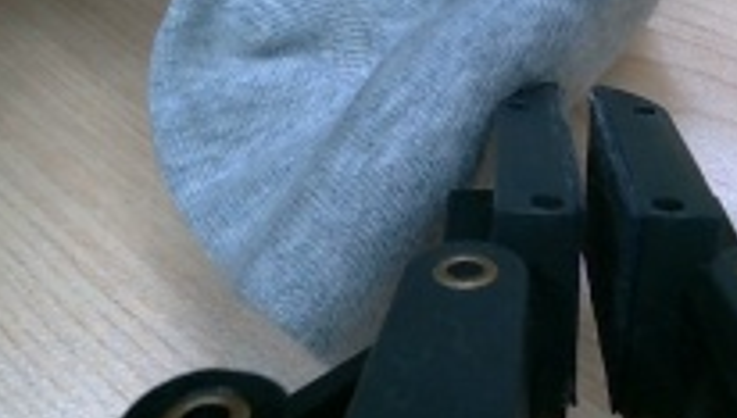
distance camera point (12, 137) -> 15.7 centimeters.
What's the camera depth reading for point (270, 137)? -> 10.4 centimeters.
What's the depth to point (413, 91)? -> 9.0 centimeters.
